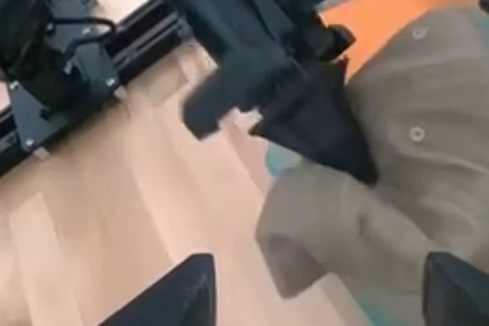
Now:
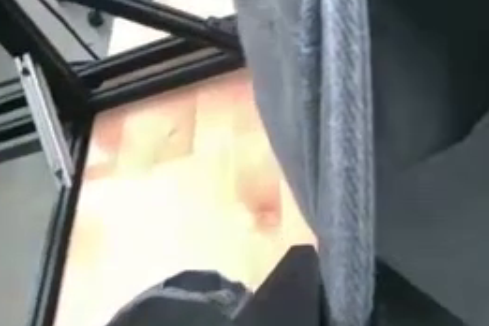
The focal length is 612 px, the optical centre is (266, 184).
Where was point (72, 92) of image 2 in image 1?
out of view
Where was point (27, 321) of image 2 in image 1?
out of view
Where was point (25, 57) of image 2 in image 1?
out of view
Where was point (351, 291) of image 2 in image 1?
moved
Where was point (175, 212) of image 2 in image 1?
out of view
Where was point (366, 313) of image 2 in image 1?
on the gripper
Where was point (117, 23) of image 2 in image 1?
out of view
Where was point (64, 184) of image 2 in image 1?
out of view
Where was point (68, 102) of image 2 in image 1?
out of view
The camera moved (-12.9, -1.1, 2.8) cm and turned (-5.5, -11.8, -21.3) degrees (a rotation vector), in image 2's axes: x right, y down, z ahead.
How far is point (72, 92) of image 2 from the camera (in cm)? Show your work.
In image 1: out of view, so can't triangulate
Depth by eye ≈ 71.1 cm
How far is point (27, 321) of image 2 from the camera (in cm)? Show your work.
In image 1: out of view, so can't triangulate
Depth by eye ≈ 58.0 cm
